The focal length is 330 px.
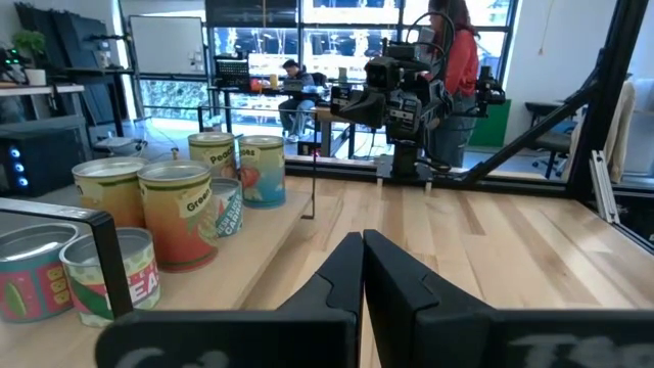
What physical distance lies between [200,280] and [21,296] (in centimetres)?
13.6

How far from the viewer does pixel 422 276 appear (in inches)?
2.84

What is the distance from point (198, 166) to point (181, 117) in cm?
460.7

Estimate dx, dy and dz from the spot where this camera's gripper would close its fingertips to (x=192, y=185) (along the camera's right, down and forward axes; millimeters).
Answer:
(-145, -20, 213)

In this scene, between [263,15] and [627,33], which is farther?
[263,15]

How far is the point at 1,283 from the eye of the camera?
25.8 centimetres

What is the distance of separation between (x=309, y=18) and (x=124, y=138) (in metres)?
2.571

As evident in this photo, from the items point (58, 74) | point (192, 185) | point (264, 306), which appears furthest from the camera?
point (58, 74)

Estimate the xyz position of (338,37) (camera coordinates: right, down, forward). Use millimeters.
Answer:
(101, -1770, 3902)

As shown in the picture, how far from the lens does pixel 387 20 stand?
12.365ft

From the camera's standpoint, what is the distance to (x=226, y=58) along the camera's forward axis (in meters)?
3.864

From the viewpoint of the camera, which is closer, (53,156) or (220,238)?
(220,238)

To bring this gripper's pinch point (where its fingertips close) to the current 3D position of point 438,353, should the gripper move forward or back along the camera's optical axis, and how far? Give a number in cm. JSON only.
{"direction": "back", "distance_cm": 6.0}

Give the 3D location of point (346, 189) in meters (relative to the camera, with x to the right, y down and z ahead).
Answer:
(0.036, 0.006, 0.714)

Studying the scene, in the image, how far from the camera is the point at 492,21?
150.13 inches

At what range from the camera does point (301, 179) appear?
767 millimetres

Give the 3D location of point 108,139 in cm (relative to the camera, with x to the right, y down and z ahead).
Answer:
(-250.3, -53.6, 370.8)

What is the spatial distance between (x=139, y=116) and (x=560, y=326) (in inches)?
205.01

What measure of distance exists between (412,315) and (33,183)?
11.534 feet

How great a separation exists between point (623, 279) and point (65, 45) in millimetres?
4689

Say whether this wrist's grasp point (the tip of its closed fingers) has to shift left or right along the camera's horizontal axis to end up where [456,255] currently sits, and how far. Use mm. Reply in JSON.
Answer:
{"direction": "right", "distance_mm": 172}

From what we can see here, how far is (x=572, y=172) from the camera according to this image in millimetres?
695

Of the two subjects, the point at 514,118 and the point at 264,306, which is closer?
the point at 264,306

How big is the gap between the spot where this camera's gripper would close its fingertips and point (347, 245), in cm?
1.9

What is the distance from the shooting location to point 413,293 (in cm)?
6.4

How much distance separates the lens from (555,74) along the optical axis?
12.567ft

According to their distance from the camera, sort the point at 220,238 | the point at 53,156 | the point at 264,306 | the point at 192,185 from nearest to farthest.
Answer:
the point at 192,185 → the point at 264,306 → the point at 220,238 → the point at 53,156
